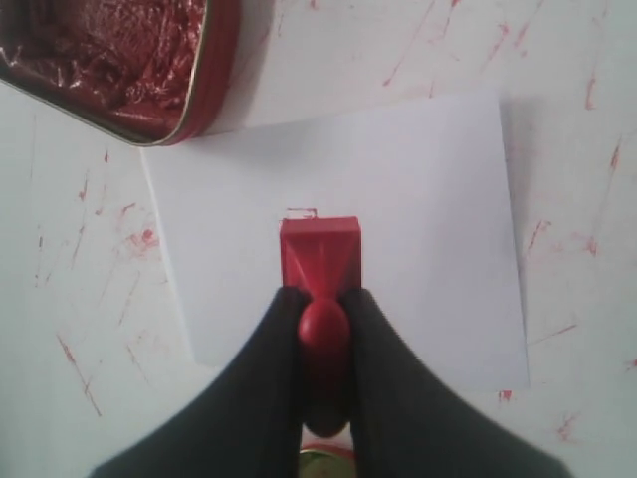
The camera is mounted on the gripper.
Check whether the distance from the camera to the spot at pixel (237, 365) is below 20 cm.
yes
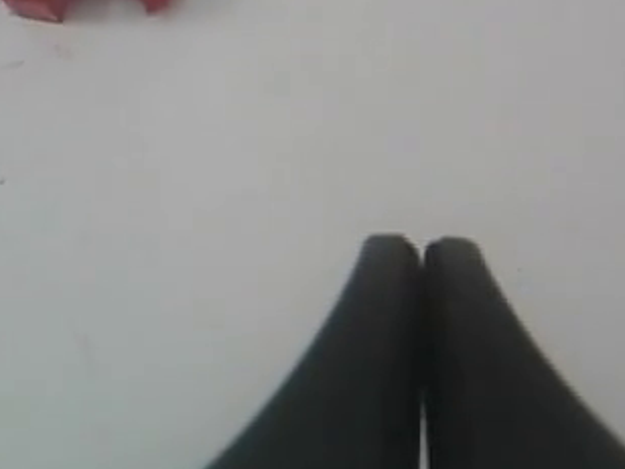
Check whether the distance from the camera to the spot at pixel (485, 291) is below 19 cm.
yes
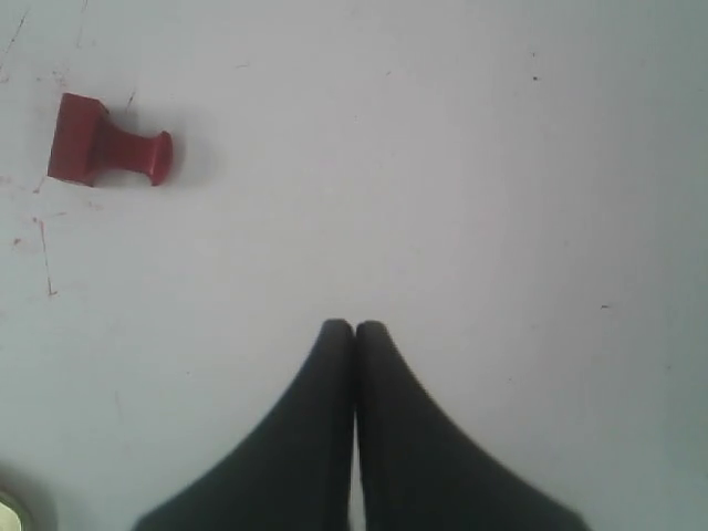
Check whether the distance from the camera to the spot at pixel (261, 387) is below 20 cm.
no
